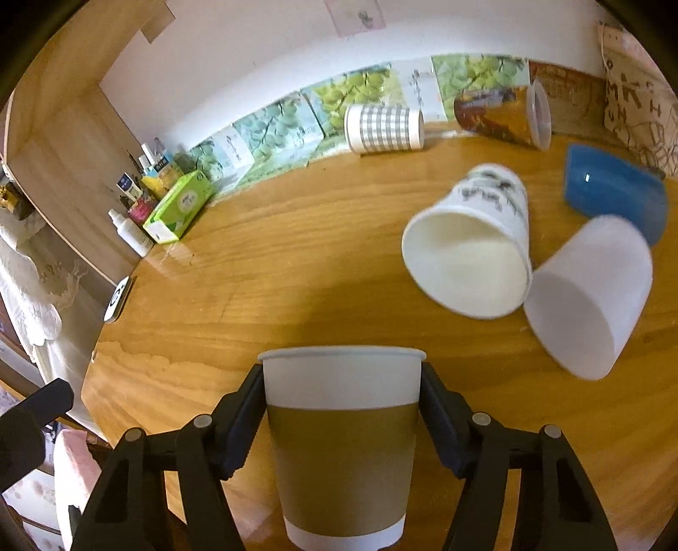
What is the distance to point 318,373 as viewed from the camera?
0.083 meters

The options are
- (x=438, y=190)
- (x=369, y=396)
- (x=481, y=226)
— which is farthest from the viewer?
(x=438, y=190)

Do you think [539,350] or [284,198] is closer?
[539,350]

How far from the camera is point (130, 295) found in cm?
38.0

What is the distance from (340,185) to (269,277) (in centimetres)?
14.0

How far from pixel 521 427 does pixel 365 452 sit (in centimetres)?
9.3

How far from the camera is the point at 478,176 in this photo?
0.436 feet

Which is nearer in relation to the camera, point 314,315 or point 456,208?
point 456,208

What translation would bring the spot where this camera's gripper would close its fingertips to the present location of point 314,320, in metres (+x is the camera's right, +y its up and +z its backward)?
(-0.022, 0.020, -0.063)

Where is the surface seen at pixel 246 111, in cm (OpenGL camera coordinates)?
(-17.8, 34.8, -36.8)

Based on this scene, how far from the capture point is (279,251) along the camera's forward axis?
0.254 meters

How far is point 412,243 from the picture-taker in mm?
138

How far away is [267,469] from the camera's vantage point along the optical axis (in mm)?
140

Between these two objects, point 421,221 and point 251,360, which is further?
point 251,360

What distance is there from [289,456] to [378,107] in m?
0.339

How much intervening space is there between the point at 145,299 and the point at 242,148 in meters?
0.349

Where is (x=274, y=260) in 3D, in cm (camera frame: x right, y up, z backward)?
(-6.7, 3.8, -25.0)

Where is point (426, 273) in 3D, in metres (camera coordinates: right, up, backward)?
(0.051, 0.015, -0.152)

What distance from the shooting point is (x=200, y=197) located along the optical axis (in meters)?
0.415

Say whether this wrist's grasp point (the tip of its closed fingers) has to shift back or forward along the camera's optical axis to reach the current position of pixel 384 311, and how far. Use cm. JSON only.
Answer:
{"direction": "forward", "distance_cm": 4.6}

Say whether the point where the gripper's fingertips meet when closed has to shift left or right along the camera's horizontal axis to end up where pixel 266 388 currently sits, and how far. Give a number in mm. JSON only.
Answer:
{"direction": "left", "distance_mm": 32}

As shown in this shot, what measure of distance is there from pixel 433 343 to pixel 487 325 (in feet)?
0.119

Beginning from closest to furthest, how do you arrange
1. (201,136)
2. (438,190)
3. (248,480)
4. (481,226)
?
(481,226) < (248,480) < (438,190) < (201,136)

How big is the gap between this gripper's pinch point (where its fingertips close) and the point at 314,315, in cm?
7.3

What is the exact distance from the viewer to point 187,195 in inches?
15.26

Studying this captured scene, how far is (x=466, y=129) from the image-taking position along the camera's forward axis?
26.4cm

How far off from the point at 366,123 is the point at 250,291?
8.99 inches
